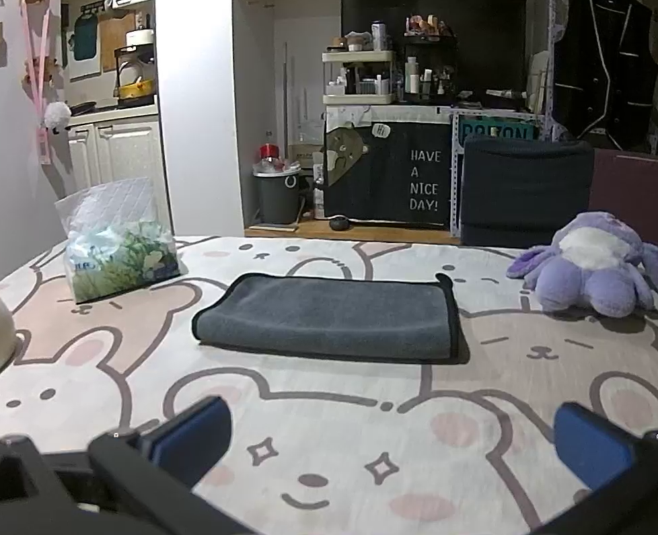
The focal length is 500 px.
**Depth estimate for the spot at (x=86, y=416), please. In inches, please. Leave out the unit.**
17.7

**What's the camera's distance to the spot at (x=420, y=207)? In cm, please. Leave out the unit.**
237.0

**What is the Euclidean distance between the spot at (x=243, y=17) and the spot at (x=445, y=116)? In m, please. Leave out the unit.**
1.108

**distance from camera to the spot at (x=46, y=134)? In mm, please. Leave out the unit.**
1202

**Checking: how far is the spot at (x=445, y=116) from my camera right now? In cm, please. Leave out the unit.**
216.6

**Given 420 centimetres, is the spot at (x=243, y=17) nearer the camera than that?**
yes

